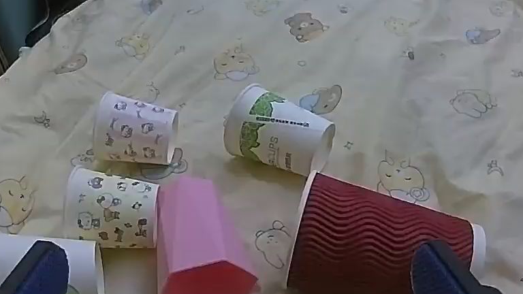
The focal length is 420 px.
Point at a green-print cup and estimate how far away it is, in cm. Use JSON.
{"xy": [273, 131], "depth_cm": 35.2}
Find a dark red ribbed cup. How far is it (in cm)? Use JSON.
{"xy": [356, 242], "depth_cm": 24.2}
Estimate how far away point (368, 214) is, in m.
0.25
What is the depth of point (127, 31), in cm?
59.4
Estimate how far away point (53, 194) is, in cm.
39.1
